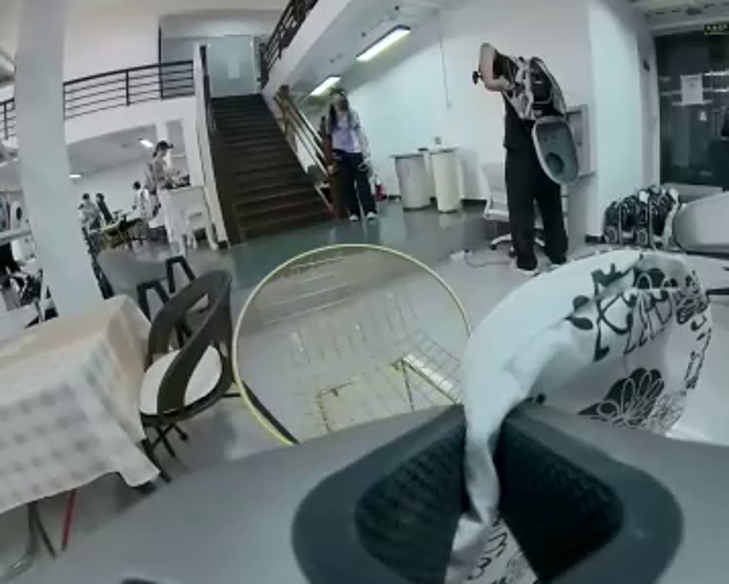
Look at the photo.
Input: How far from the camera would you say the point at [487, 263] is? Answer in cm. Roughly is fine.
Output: 238 cm
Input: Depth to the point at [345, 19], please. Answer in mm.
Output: 2701 mm
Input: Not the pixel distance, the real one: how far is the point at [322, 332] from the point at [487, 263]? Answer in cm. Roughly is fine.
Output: 140 cm
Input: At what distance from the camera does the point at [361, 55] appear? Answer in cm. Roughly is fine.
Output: 351 cm
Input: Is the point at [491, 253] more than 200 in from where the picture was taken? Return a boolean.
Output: false
